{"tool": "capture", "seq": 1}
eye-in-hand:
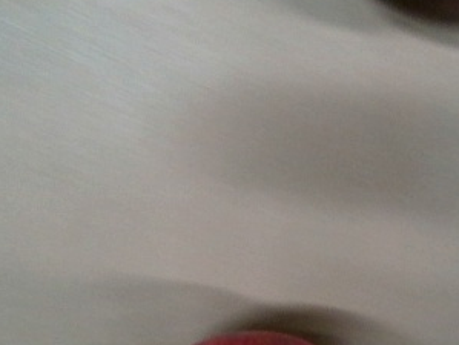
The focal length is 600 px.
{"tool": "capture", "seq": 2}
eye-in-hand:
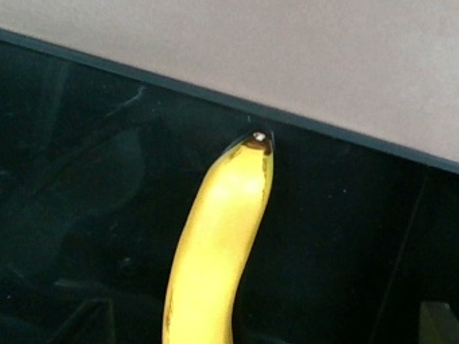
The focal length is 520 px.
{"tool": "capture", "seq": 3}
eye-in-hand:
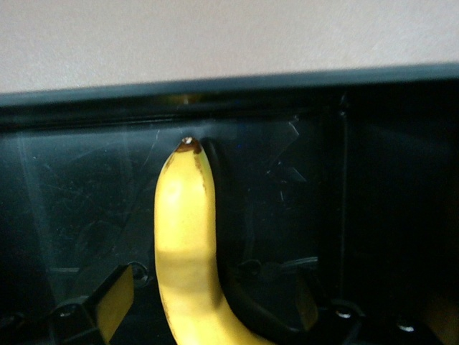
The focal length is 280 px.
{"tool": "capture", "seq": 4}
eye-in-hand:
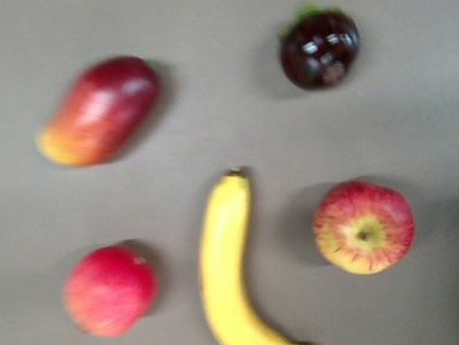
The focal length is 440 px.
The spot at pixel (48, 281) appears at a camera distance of 429 millimeters.
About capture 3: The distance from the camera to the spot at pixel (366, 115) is 156 millimeters.
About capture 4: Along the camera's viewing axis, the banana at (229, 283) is 374 millimeters out.
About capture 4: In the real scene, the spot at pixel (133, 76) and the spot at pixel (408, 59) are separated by 225 millimeters, point to point.
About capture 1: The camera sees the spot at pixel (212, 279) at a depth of 170 millimeters.
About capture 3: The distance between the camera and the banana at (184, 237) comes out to 151 millimeters.
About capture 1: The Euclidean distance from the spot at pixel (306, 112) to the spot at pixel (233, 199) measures 31 millimeters.
